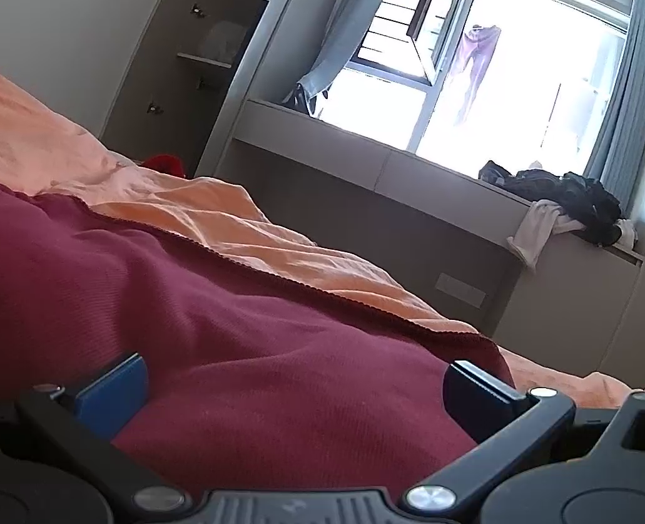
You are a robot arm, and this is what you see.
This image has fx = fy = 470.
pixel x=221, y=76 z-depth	7.3 feet.
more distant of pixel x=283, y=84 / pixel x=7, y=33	Pixel x=283, y=84.
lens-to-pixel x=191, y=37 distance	7.0 feet.
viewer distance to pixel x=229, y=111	6.1 feet.
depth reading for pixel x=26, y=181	1.6 feet.
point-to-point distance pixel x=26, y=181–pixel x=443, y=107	7.9 feet.
